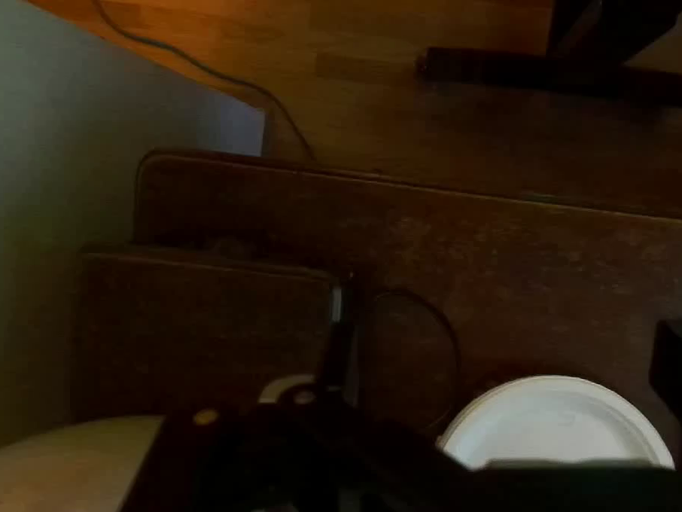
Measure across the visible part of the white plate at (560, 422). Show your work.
Actual size ≈ 20.1 cm
Edges: (451, 421), (650, 421)
Size in pixels = 650 - 451 = 199 px
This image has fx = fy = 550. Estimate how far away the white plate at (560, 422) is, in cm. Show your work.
Distance = focal length · actual size / size in pixels = 550 · 20.1 / 199 = 55.6 cm
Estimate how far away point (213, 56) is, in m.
1.68
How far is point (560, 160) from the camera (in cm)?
163.8
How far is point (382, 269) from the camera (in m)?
0.60
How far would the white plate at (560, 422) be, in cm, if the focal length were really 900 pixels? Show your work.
Distance = focal length · actual size / size in pixels = 900 · 20.1 / 199 = 90.9 cm
